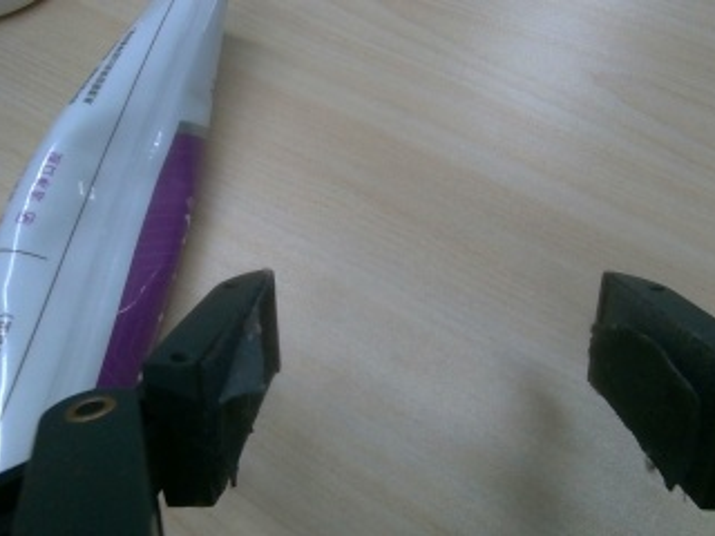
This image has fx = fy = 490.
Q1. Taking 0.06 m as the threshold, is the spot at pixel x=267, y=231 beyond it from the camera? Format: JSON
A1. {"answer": true}

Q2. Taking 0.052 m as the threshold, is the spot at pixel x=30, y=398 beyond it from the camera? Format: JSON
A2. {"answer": true}

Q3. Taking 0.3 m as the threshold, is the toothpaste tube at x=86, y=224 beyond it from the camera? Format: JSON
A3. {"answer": false}

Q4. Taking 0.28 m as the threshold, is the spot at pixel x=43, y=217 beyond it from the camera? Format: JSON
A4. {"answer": false}

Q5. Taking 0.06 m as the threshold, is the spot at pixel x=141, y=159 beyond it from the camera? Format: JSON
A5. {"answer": true}

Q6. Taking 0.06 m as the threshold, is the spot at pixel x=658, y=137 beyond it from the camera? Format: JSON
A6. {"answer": true}

